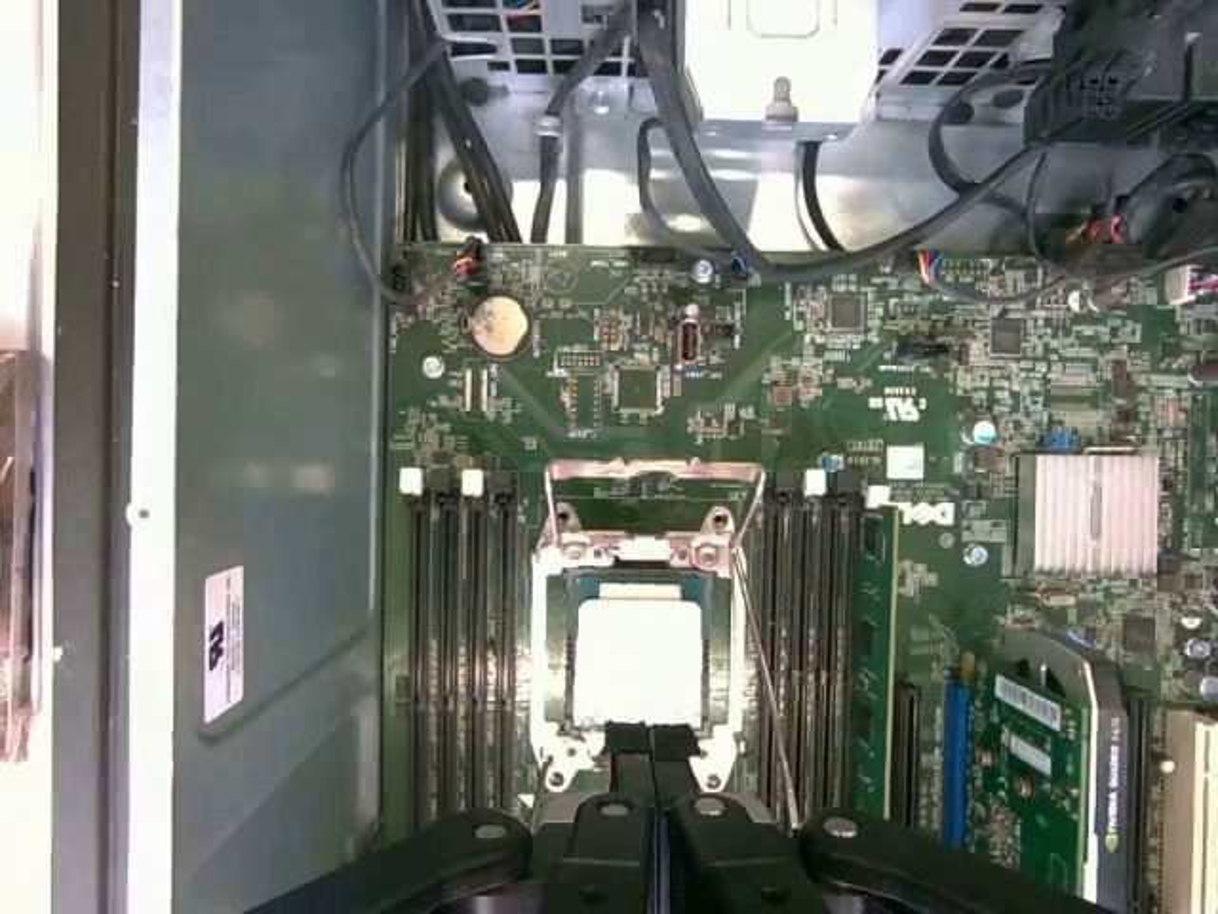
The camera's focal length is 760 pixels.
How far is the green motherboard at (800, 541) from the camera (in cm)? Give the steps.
Real span ≈ 19.2 cm
Opposite edges: (783, 817), (816, 285)
Span in pixels = √((816 − 783)² + (817 − 285)²) = 533 px
Distance from the camera = focal length × real span / span in pixels = 760 × 19.2 / 533 = 27.4 cm
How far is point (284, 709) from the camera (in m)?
0.19
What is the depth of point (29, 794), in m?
0.30
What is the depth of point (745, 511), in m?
0.27
